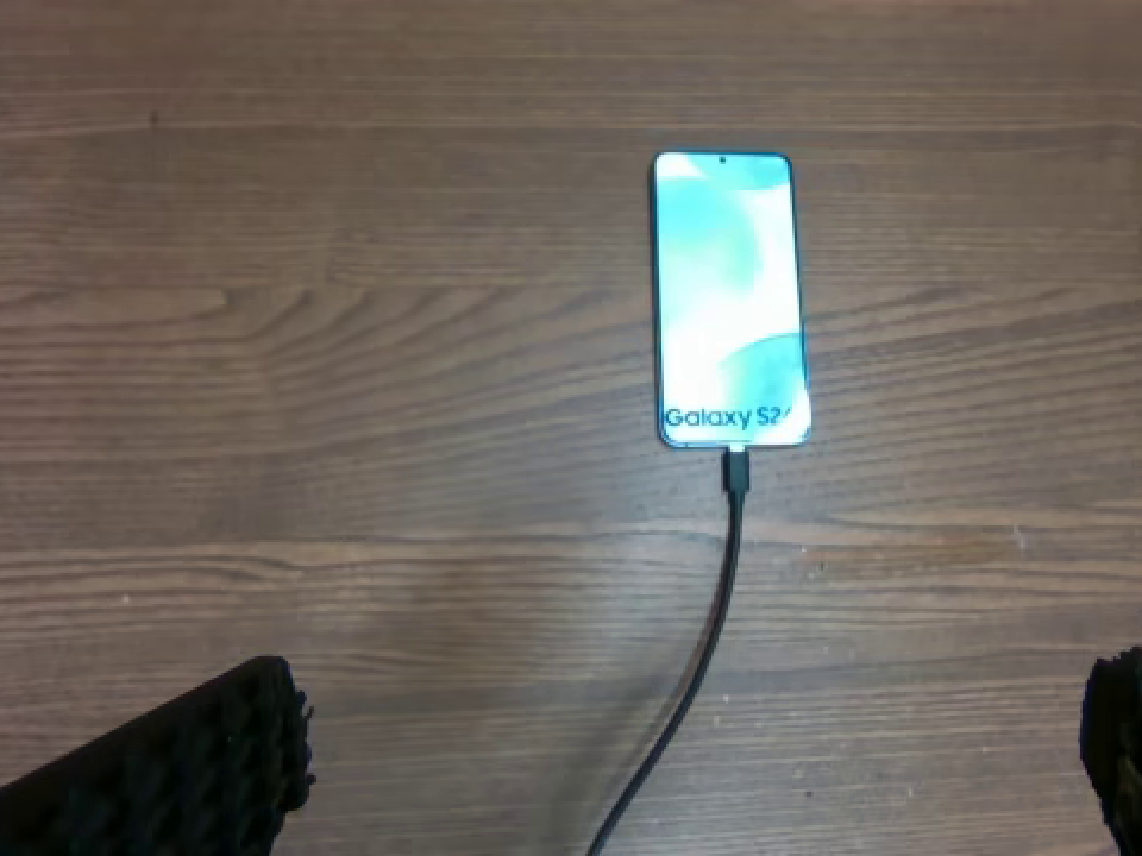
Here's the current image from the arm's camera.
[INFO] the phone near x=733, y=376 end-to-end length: 157 mm
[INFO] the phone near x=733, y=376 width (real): 74 mm
